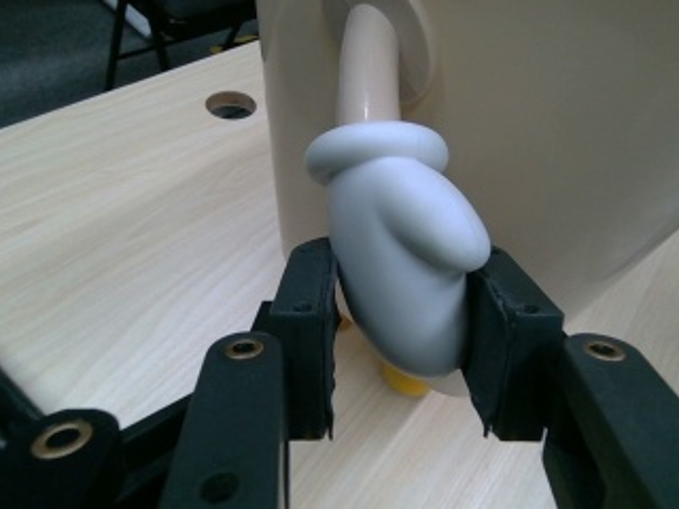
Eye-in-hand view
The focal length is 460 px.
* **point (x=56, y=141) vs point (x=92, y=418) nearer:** point (x=92, y=418)
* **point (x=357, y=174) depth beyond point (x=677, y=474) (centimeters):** 4
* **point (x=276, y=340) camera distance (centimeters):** 7
